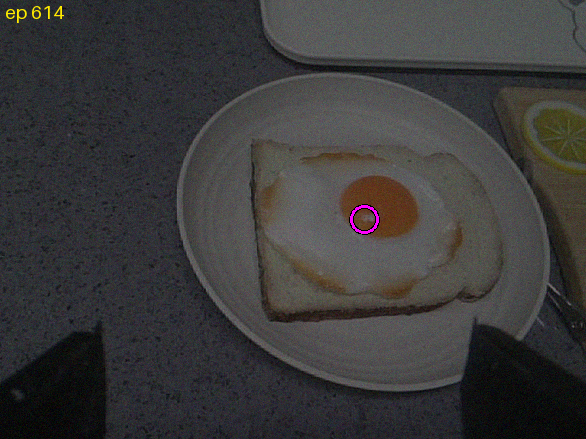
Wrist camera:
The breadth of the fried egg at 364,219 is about 0.09 m.
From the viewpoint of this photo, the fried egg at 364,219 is 0.30 m away.
